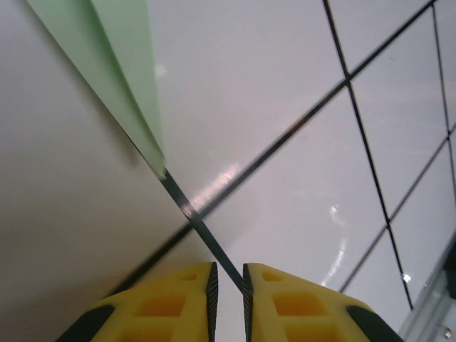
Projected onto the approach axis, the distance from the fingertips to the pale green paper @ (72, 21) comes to 1.1 centimeters.
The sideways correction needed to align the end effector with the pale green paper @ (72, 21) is 4.0 centimeters left.
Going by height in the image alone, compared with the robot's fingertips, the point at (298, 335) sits lower.
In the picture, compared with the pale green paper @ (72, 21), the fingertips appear lower.
